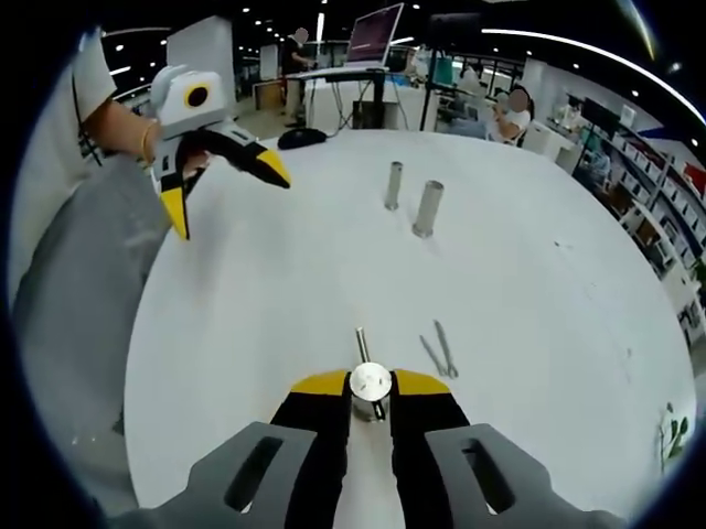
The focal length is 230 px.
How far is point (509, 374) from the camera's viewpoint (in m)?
0.16

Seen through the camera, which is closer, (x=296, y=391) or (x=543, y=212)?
(x=296, y=391)

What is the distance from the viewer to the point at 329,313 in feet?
0.63

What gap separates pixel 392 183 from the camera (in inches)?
10.63

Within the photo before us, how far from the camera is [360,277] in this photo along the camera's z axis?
0.22 meters

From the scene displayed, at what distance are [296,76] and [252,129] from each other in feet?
11.31

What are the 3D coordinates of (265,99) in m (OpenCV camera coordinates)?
(-2.035, -3.442, 3.517)

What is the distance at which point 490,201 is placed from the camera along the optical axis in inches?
13.38

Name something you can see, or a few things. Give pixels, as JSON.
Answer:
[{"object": "cotter pin", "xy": [361, 341]}]

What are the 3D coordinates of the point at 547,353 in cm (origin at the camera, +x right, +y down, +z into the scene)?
(18.2, 8.5, 16.9)

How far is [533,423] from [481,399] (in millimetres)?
62

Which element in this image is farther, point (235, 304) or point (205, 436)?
point (235, 304)

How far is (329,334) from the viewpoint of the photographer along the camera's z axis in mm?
181

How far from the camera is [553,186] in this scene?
459 millimetres

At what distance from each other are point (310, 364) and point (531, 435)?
0.20m

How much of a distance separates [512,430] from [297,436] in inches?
6.95

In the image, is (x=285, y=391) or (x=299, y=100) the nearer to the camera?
(x=285, y=391)

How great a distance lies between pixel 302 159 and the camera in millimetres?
399
